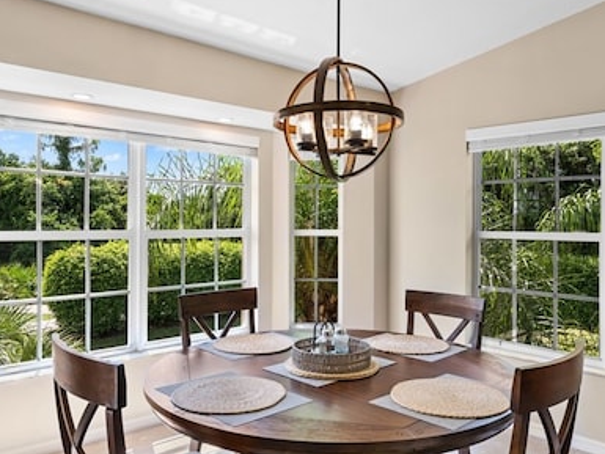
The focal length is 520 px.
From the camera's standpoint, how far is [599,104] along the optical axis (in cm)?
306

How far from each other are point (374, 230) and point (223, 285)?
1.28 m

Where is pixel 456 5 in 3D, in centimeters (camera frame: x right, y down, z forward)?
(89, -128, 293)

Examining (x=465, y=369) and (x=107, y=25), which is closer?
(x=465, y=369)

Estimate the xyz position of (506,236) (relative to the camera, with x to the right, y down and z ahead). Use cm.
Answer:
(146, 7, 366)

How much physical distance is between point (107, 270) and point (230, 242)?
982mm

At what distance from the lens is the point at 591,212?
327 centimetres

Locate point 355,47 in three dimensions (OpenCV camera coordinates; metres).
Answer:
(0.36, -1.19, 3.40)

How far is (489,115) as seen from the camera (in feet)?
11.8

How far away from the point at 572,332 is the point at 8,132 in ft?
12.4

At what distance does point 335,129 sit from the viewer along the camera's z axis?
2202 mm

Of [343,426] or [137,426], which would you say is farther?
[137,426]

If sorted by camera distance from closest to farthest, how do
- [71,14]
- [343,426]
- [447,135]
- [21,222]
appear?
[343,426] < [71,14] < [21,222] < [447,135]

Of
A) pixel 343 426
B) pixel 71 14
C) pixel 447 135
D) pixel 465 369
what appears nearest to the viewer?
pixel 343 426

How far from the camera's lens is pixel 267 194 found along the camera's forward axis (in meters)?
4.27

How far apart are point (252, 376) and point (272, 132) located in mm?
2596

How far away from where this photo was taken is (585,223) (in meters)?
3.30

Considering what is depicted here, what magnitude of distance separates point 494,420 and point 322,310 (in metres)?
2.80

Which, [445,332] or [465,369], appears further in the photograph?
[445,332]

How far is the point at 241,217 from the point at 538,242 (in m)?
2.27

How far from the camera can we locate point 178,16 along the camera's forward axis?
2.83 metres

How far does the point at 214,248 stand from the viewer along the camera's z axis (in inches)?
163

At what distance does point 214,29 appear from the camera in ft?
9.85
